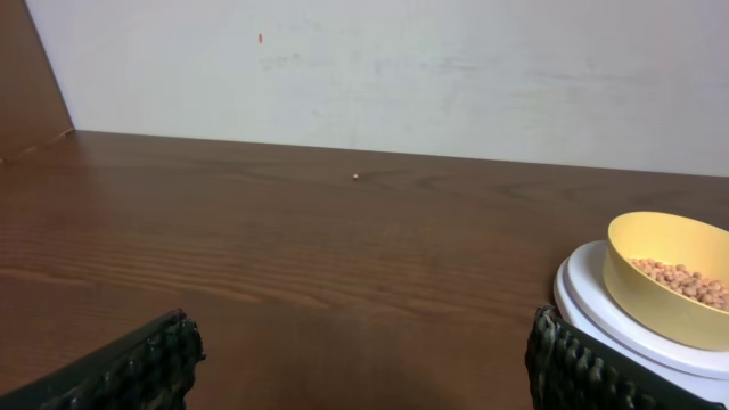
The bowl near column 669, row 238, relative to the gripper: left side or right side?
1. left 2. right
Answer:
2
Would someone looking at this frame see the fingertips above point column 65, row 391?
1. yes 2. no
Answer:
1
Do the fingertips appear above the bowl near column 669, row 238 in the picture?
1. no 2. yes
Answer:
1
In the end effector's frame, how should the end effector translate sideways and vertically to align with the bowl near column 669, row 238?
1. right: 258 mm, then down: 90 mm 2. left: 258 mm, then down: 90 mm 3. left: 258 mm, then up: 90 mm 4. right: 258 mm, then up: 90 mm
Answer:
1
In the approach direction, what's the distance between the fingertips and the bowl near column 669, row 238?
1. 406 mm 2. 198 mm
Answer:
2
